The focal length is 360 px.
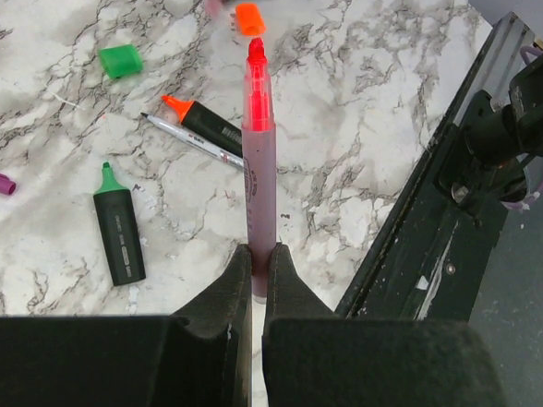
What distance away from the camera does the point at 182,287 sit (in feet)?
0.985

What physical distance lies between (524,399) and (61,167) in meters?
0.524

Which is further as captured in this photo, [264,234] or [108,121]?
[108,121]

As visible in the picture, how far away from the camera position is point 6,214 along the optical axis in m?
0.271

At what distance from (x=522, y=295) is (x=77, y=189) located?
504 millimetres

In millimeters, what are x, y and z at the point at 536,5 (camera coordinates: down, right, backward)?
(-328, 441, -587)

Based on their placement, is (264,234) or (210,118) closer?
(264,234)

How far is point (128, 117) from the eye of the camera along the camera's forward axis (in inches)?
12.82

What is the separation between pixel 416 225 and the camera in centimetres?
40.9

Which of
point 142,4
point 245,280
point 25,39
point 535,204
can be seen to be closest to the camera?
point 245,280

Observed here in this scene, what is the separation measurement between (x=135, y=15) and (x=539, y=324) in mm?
577

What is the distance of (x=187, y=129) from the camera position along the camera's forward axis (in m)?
0.341

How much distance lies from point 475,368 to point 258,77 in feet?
0.313

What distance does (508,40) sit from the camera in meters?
0.596

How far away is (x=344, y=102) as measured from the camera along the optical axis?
42.4cm

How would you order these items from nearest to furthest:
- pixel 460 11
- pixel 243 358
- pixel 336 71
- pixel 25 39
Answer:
pixel 243 358 < pixel 25 39 < pixel 336 71 < pixel 460 11

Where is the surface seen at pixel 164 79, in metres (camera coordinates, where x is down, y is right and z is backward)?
(-0.118, -0.102, -0.349)

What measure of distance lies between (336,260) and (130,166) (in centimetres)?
21.1

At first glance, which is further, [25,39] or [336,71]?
[336,71]

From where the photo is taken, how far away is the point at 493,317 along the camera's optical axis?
0.408 metres

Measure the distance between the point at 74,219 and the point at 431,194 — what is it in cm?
37.8

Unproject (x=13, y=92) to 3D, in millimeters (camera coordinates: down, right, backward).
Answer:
(-90, -209, -297)

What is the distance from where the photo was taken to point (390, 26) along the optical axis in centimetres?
49.6
